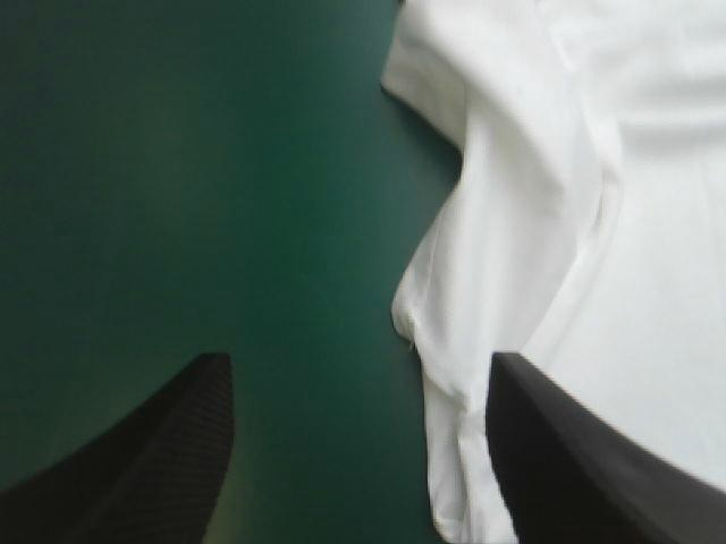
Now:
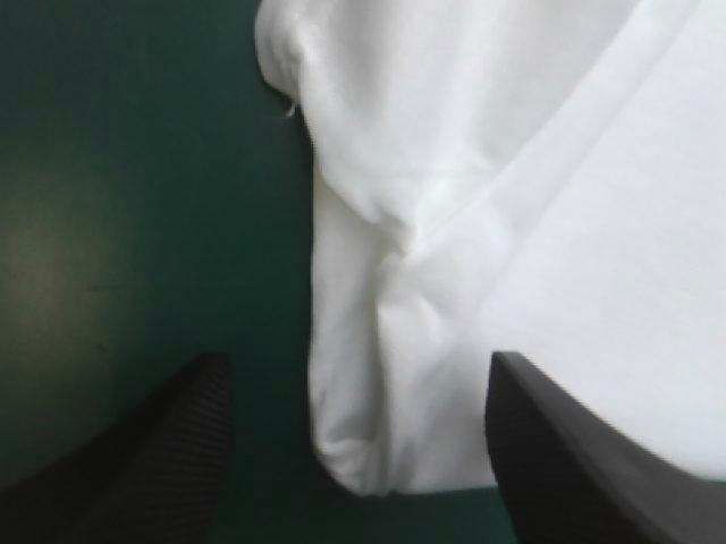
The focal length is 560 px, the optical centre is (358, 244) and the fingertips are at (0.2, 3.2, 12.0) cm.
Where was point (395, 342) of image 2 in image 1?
[469, 459]
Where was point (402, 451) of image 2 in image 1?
[478, 520]
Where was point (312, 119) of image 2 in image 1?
[420, 350]
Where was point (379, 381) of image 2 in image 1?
[463, 482]
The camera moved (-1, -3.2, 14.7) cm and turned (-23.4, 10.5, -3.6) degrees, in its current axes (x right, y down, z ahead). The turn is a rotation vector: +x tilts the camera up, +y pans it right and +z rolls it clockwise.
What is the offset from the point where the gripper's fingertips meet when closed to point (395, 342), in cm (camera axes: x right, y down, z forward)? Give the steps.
Match in image 1: (469, 459)
Lens distortion: small
Corrected for the turn = (469, 459) rotated by (23.4, -10.5, 3.6) degrees = (354, 221)
Parallax in y = 221 - 342 = -121 px
Pixels from centre = 221 - 244 = -23 px
Depth = (focal length * move down - pixels from centre * move ahead) / parallax = (560 * (-3.2) - (-23) * 14.7) / (-121) = (-1792 - (-338.1)) / (-121) = -1453.9 / (-121) = 12.0 cm
Right of the camera = (x - centre x) * depth / focal length = (395 - 358) * 12.0 / 560 = 0.8 cm
Down from the camera = (y - centre y) * depth / focal length = (342 - 244) * 12.0 / 560 = 2.1 cm
From the fingertips = (right, down, depth) - fingertips = (0.8, 2.1, 12.0) - (0.2, 3.2, 12.0) = (0.6, -1.1, 0.0) cm
Between the fingers? yes
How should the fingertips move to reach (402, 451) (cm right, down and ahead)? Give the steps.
Match in image 1: (478, 520)
Lens distortion: small
Corrected for the turn = (478, 520) rotated by (23.4, -10.5, 3.6) degrees = (357, 272)
Parallax in y = 272 - 451 = -179 px
Pixels from centre = 272 - 244 = 28 px
Depth = (focal length * move down - pixels from centre * move ahead) / parallax = (560 * (-3.2) - 28 * 14.7) / (-179) = (-1792 - 411.6) / (-179) = -2203.6 / (-179) = 12.3 cm
Right of the camera = (x - centre x) * depth / focal length = (402 - 358) * 12.3 / 560 = 1.0 cm
Down from the camera = (y - centre y) * depth / focal length = (451 - 244) * 12.3 / 560 = 4.5 cm
From the fingertips = (right, down, depth) - fingertips = (1.0, 4.5, 12.3) - (0.2, 3.2, 12.0) = (0.8, 1.3, 0.3) cm
Between the fingers? maybe
